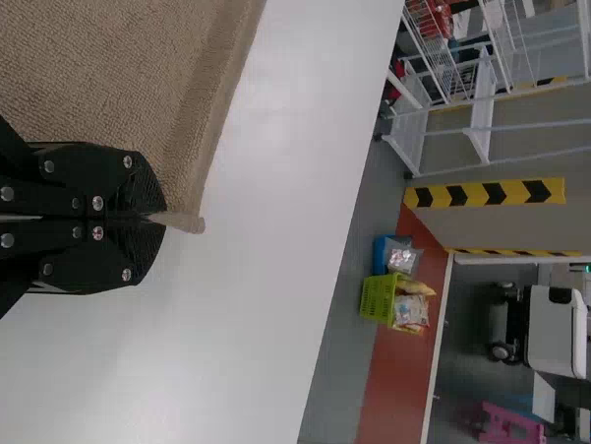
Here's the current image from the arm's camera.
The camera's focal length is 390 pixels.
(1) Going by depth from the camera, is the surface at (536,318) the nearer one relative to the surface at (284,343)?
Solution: no
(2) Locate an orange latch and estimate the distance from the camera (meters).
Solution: not in frame
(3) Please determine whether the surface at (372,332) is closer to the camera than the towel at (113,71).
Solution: no
